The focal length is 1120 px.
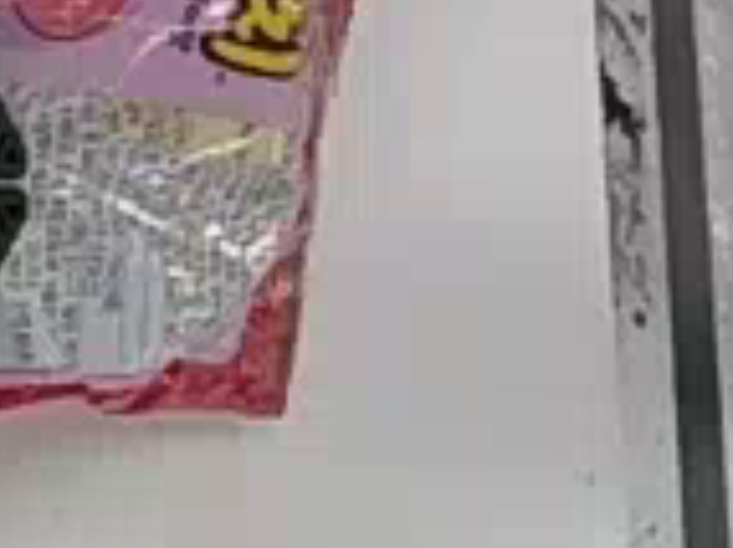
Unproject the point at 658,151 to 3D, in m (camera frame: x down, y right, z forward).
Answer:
(-0.303, 0.710, 2.695)

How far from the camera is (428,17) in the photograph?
0.39 metres

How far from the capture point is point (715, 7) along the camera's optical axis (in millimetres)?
3200

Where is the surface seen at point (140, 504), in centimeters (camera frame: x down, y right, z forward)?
(5.4, -5.3, 26.7)

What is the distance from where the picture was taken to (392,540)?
349 millimetres

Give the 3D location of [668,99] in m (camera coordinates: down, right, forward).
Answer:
(-0.446, 0.766, 2.796)

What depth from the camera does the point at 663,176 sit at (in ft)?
8.94

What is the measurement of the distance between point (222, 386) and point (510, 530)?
0.601 feet

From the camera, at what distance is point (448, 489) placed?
377mm

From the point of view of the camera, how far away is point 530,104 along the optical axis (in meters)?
0.45

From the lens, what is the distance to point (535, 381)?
43.4cm

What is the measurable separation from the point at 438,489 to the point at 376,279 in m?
0.07

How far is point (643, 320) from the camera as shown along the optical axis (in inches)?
100.04

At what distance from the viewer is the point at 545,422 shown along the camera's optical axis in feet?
1.44
